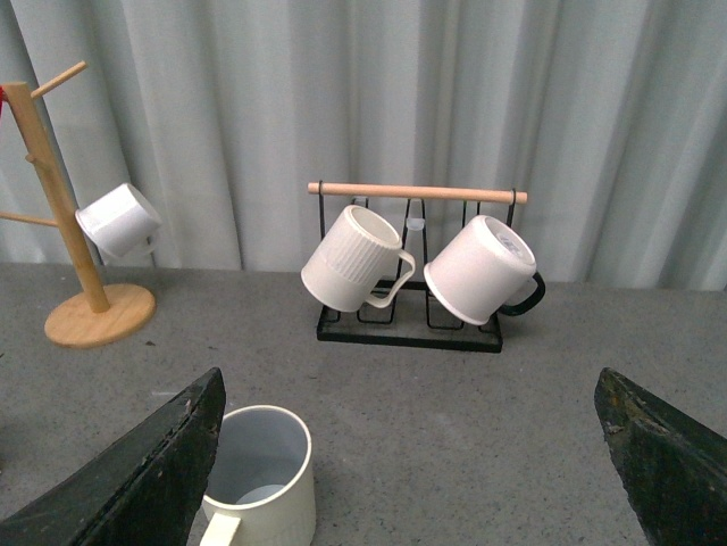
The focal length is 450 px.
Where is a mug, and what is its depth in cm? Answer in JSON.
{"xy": [359, 249], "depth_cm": 47.5}
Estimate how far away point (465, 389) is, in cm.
48.7
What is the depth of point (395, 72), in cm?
55.8
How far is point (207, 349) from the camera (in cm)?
54.3
